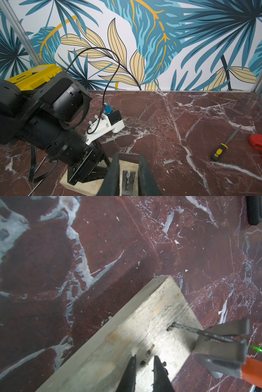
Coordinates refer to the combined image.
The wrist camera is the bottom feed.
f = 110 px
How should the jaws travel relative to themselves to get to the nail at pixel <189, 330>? The end effector reaches the nail at pixel <189, 330> with its fingertips after moving 4.4 cm right, 1.0 cm up and 2.3 cm forward.
